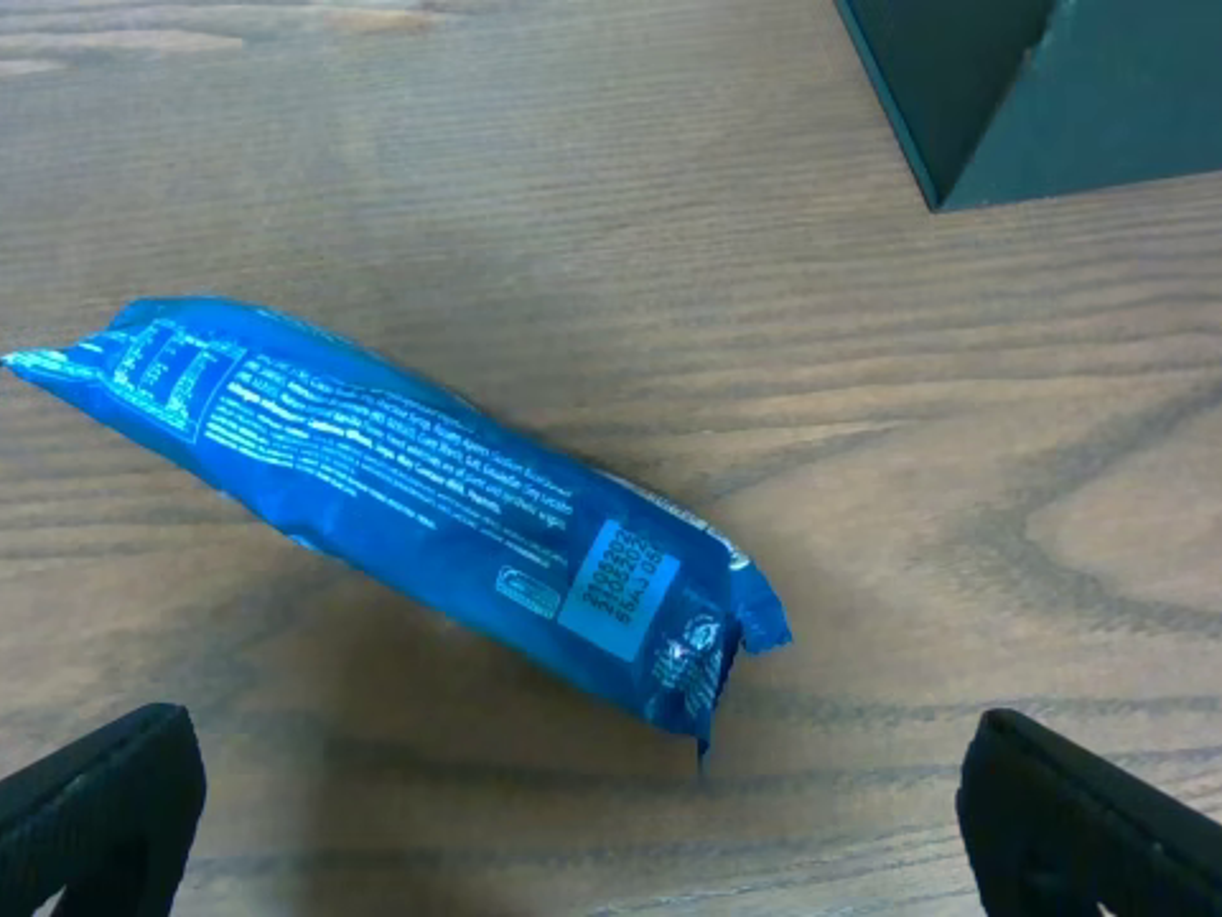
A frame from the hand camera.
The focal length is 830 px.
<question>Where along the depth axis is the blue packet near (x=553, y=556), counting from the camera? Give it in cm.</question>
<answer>around 16.6 centimetres</answer>
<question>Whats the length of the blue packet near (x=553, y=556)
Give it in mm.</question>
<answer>around 155 millimetres</answer>
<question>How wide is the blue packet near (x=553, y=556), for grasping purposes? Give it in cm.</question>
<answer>around 4.3 centimetres</answer>
